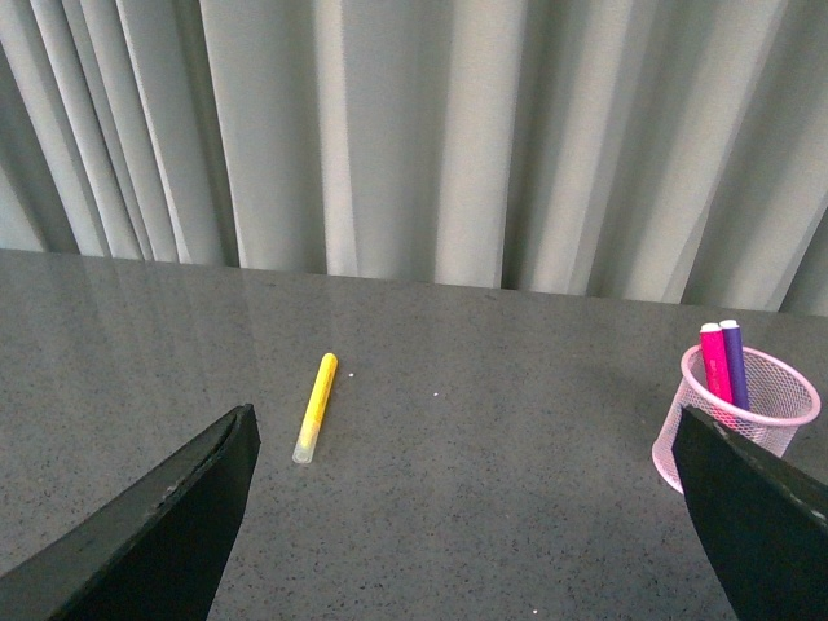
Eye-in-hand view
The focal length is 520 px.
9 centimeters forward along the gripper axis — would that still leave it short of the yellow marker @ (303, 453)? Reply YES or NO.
YES.

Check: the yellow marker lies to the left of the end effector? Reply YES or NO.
YES.

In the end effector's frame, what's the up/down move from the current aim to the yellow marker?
Down: 23.4 centimeters.

